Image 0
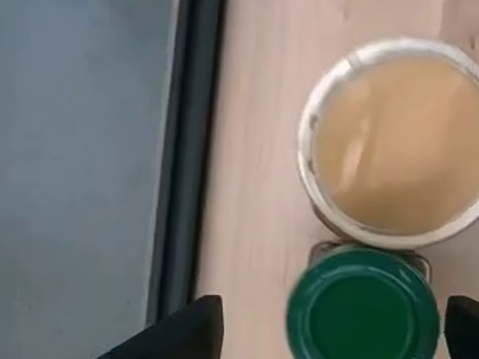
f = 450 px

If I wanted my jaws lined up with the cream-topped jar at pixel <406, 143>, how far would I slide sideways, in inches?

0.8 inches to the right or so.

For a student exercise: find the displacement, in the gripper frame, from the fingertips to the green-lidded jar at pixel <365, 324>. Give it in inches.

Move 0.4 inches to the right, 0.4 inches down and 0.6 inches forward.

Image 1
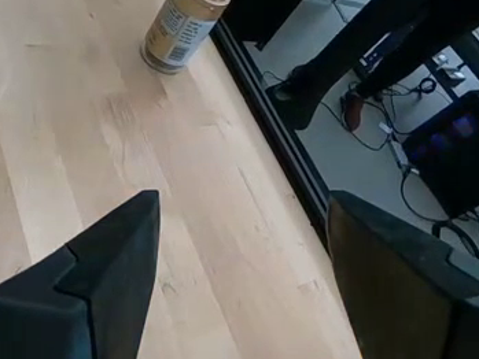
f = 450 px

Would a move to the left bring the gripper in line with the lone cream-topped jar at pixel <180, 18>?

yes

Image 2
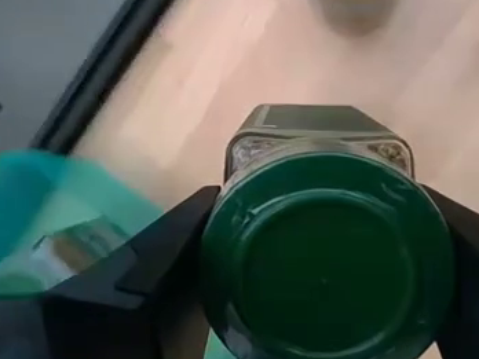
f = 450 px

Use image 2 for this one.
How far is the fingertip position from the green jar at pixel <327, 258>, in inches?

My estimate: 1.3 inches.

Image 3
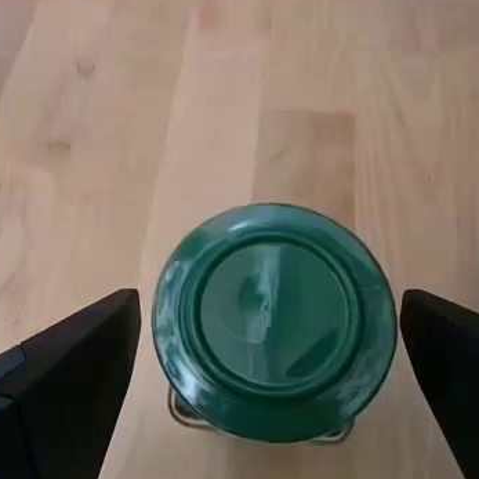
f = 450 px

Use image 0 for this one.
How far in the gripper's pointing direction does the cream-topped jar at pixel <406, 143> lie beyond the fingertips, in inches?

1.1 inches or so.

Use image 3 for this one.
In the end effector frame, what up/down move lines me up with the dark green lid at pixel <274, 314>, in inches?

Just 0.6 inches up.

